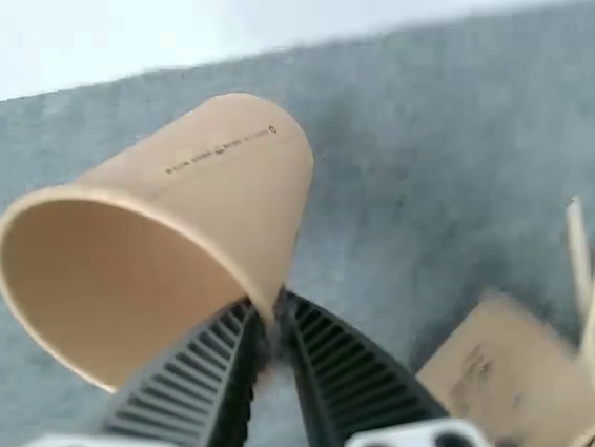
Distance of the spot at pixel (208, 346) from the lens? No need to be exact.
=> 10 cm from the camera.
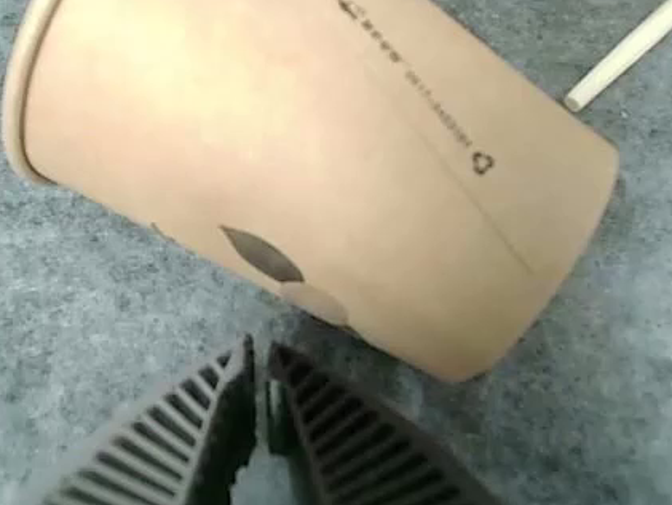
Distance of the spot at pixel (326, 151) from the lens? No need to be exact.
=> 10 cm from the camera.
